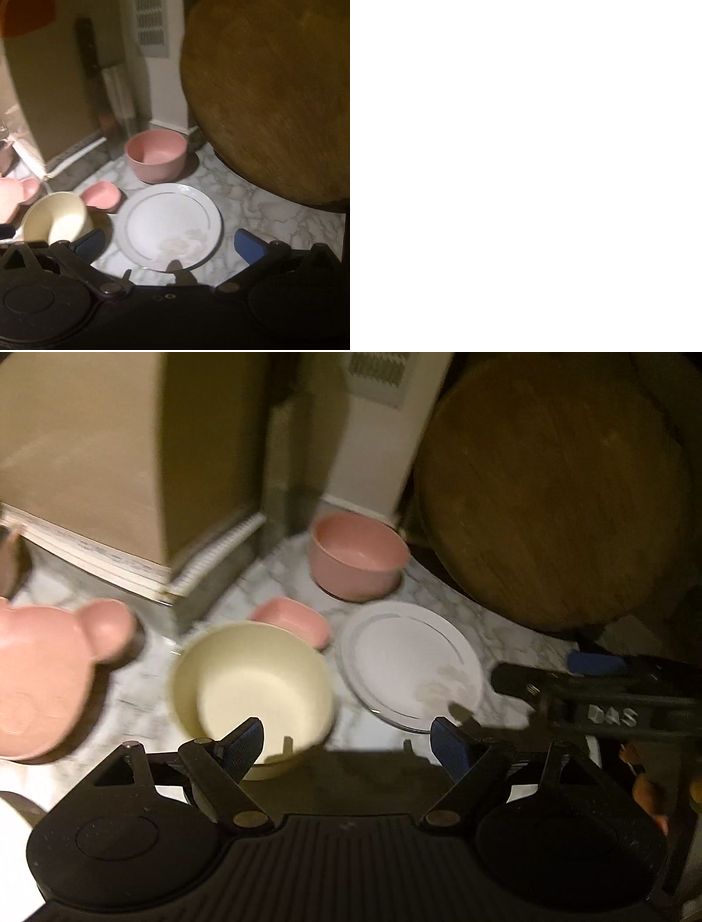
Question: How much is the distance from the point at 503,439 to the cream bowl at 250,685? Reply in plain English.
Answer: The point at 503,439 and the cream bowl at 250,685 are 14.0 inches apart.

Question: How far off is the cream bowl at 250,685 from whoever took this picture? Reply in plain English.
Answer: The distance between the camera and the cream bowl at 250,685 comes out to 10.9 inches.

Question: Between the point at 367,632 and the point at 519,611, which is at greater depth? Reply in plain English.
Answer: Between the point at 519,611 and the point at 367,632, the one that lies farther from the camera is the point at 519,611.

